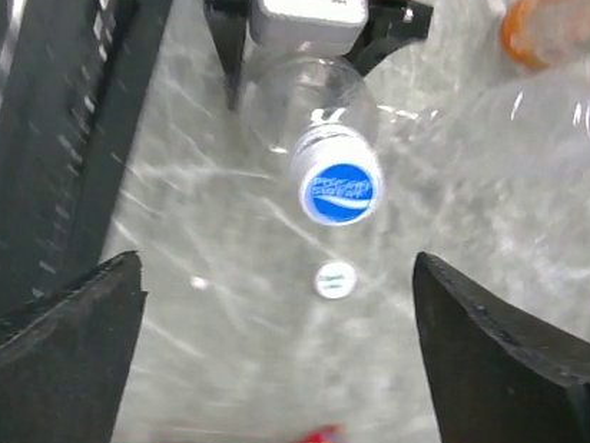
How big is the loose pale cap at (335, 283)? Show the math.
Actual size ≈ 3.0 cm
Opposite edges: (335, 261), (335, 298)
Size in the image = 298 - 261 = 37 px
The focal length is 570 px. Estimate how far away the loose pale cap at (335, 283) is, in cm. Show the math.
Distance = focal length × actual size / size in the image = 570 × 3.0 / 37 = 46.2 cm
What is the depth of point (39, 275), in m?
0.406
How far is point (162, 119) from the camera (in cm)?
42.0
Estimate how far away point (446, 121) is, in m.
0.477
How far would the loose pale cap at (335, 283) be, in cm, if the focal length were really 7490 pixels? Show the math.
Distance = focal length × actual size / size in the image = 7490 × 3.0 / 37 = 607.3 cm
